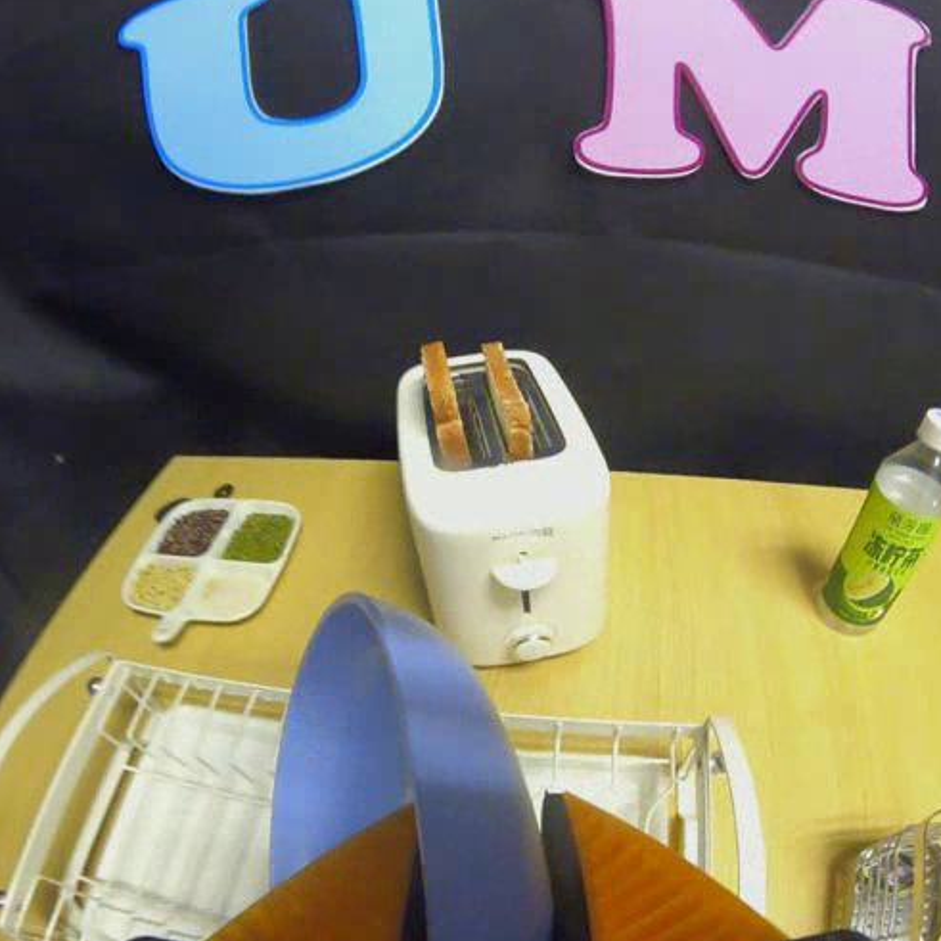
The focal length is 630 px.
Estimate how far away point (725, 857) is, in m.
0.323
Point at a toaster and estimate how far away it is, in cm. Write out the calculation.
Position in the image: (506, 529)
Edge pixels: (407, 511), (610, 490)
Apparent size = √((610 - 407)² + (511 - 490)²) = 204 px
Real size ≈ 11.6 cm
Distance from the camera = focal length · real size / apparent size = 630 · 11.6 / 204 = 35.8 cm
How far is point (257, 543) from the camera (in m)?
0.526
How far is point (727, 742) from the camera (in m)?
0.284
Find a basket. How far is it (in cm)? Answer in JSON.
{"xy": [940, 880], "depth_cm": 26.1}
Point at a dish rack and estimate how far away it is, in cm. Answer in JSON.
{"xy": [123, 817], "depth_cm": 33.7}
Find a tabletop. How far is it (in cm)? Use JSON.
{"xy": [757, 679], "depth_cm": 42.1}
